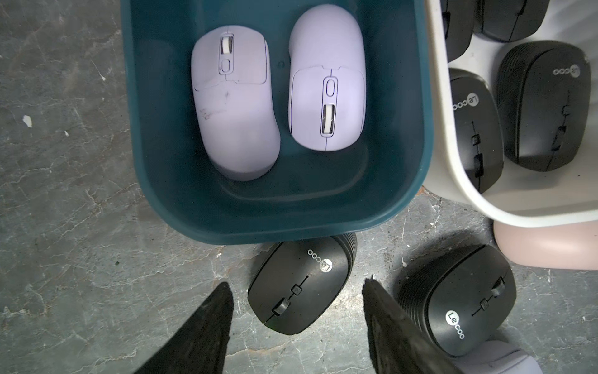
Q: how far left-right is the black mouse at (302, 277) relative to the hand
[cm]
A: 0.3 right
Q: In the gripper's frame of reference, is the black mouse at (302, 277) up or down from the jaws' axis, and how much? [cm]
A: 3.8 down
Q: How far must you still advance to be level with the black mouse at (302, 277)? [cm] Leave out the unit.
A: 4.2
